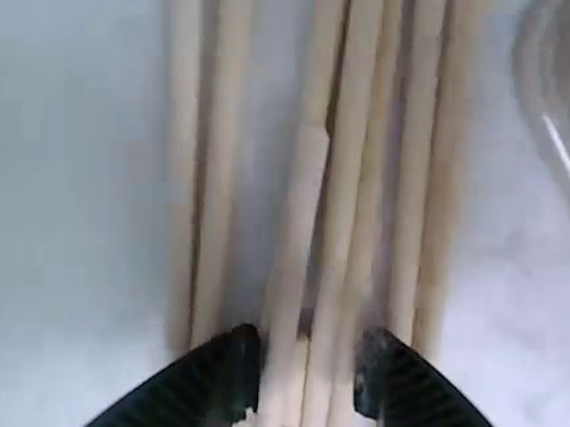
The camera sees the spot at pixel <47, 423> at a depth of 15.0cm.
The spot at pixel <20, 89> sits 13.0cm from the camera.
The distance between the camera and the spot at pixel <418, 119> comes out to 13.6cm.
